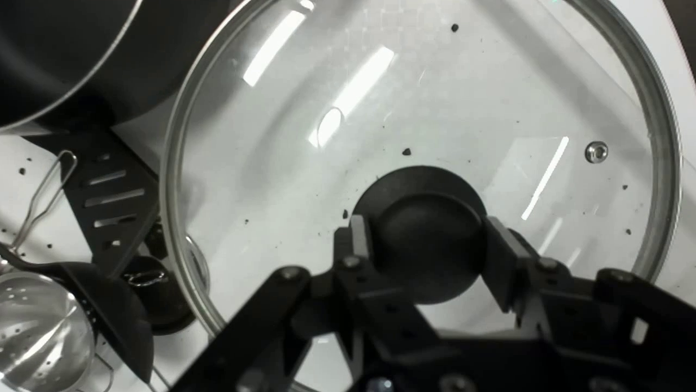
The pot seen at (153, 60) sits 227 millimetres from the camera.
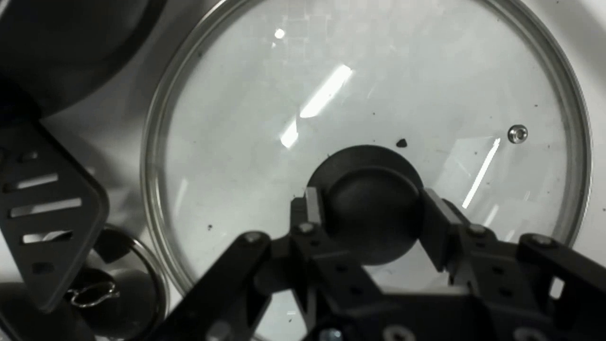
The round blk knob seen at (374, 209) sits 143 millimetres from the camera.
